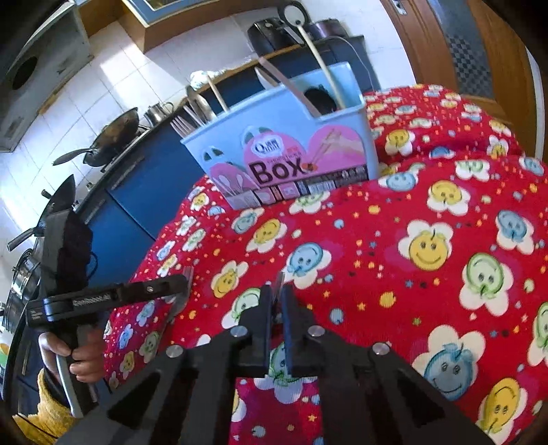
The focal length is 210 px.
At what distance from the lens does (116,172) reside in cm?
51.1

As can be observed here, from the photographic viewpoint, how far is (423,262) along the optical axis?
0.101 m

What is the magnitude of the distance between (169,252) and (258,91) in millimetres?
711

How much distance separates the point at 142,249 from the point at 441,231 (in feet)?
2.611

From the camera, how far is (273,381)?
0.101m

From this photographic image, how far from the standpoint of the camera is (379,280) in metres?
0.111

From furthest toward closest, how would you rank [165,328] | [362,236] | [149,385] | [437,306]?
[165,328], [362,236], [437,306], [149,385]

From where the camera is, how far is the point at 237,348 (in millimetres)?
72

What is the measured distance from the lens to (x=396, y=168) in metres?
0.191

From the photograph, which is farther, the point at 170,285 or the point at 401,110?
the point at 401,110

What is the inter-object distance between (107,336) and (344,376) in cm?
35.4

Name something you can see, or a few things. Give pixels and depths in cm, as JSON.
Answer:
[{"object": "blue kitchen counter", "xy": [137, 192], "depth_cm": 57.6}, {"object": "light blue utensil box", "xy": [290, 161], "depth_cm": 18.4}]

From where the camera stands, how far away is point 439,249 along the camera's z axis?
0.098 m

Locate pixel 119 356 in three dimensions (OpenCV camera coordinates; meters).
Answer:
(-0.201, 0.153, 0.183)

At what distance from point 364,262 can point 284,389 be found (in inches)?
3.57

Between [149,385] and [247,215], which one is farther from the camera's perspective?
[247,215]

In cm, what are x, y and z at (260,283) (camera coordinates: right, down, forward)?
(-1.1, 3.5, 15.9)

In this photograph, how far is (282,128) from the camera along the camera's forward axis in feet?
0.527
